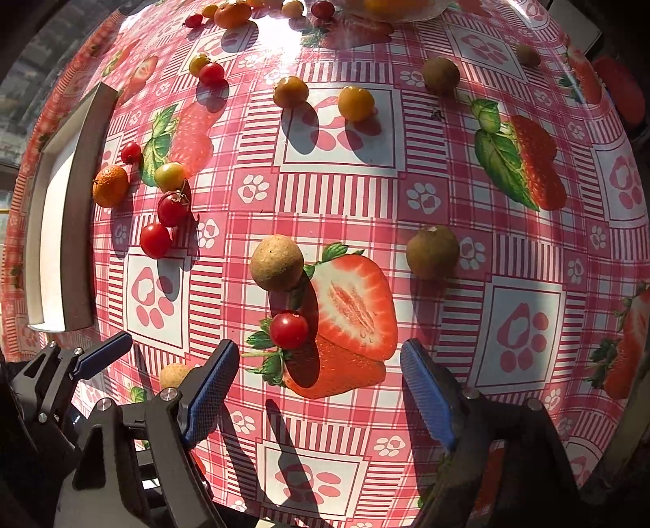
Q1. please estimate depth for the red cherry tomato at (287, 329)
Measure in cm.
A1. 12 cm

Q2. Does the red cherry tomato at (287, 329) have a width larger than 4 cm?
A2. nope

